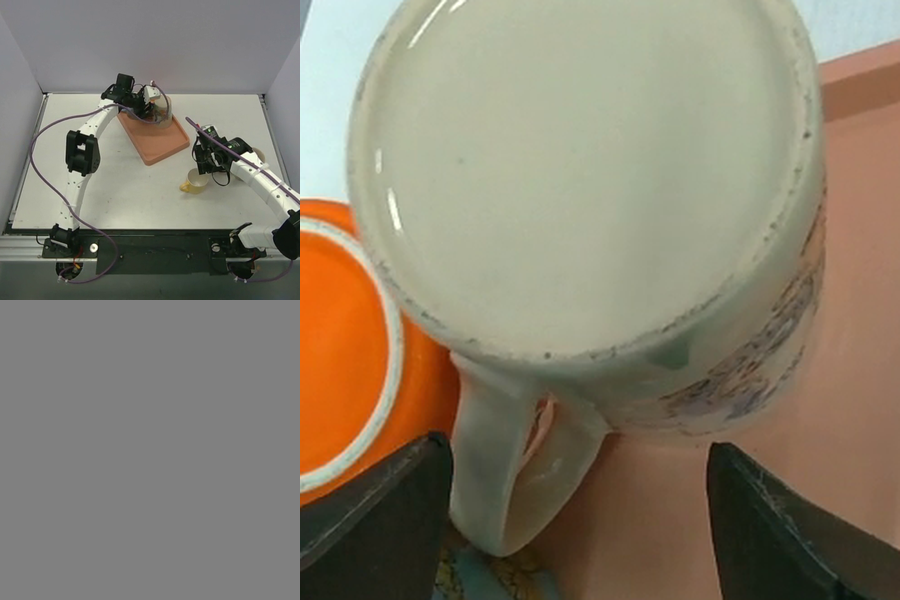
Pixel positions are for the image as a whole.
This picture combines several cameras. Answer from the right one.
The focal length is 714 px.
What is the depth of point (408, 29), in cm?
11.3
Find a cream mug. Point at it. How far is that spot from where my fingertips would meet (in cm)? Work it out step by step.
Where the fingertips would meet: pixel (574, 457), depth ≈ 14.9 cm
Cream mug: pixel (586, 150), depth ≈ 10.2 cm
Ahead = object depth - fingertip depth = 10.2 - 14.9 = -4.7 cm
Right of the fingertips ≈ 0.3 cm
Down from the fingertips ≈ -4.9 cm
Straight-line distance = √(ahead² + right² + down²) = √((-4.7)² + 0.3² + (-4.9)²) = 6.8 cm
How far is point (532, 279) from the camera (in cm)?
10.2
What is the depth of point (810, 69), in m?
0.098
